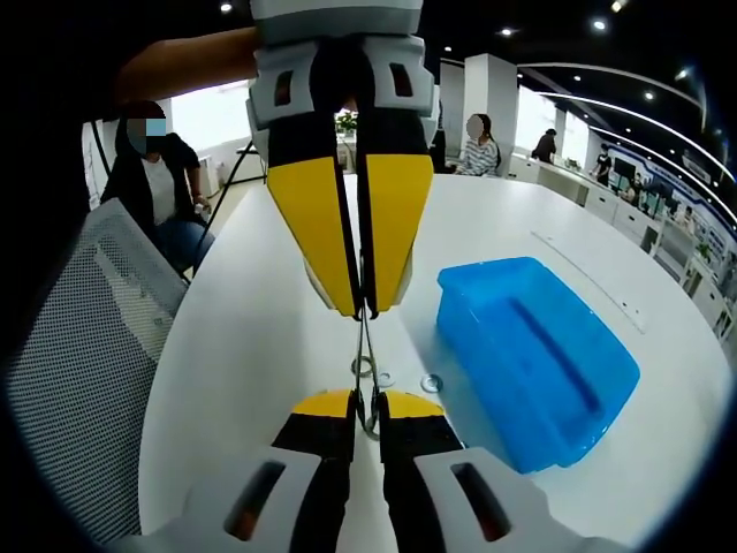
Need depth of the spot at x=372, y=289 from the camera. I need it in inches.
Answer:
It's roughly 2.6 inches from the lens.
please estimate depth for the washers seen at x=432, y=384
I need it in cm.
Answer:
16.1 centimetres or so.
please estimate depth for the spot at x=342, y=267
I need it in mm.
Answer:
Looks like 64 millimetres.
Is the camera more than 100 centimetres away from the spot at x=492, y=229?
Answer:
No
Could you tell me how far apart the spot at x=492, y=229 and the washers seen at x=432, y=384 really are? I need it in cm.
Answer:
Around 32.9 centimetres, point to point.
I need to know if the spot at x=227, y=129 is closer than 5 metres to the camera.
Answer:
Yes
